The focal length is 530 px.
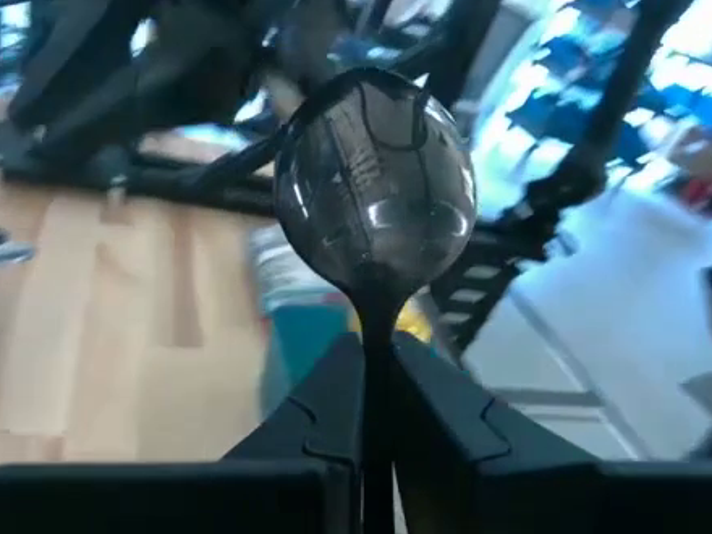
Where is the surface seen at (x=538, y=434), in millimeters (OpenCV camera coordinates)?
(22, 21, 66)

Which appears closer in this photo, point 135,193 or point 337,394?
point 337,394

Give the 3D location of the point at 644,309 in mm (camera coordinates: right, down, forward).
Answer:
(1585, 236, 2950)

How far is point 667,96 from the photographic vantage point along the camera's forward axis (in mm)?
4056

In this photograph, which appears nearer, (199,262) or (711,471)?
(711,471)

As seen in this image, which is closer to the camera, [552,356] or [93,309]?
[93,309]

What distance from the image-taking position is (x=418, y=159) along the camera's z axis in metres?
0.100

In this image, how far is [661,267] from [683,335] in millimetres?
917

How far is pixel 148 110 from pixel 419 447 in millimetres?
177

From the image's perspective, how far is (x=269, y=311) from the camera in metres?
0.442

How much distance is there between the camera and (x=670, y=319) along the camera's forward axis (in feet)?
9.752

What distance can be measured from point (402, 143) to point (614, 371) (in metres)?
2.483

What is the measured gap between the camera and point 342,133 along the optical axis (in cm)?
10.2

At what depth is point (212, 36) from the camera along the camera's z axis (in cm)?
19.9

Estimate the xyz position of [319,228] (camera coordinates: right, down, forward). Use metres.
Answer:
(-0.007, -0.007, 0.101)

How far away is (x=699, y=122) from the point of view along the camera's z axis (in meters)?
4.000

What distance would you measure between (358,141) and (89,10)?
0.516ft

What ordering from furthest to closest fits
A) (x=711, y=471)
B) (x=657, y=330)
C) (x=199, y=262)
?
(x=657, y=330) > (x=199, y=262) > (x=711, y=471)

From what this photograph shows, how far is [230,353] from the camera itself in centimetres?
40.5

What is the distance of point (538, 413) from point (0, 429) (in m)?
1.827

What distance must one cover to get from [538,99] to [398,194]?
445.7cm

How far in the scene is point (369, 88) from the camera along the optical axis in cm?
10.5

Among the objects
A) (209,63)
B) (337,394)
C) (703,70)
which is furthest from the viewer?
(703,70)
